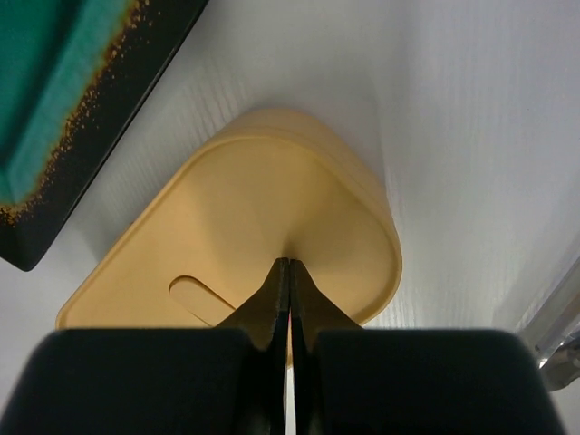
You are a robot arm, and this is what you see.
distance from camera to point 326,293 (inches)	6
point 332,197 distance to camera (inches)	5
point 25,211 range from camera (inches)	8
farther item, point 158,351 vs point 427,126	point 427,126
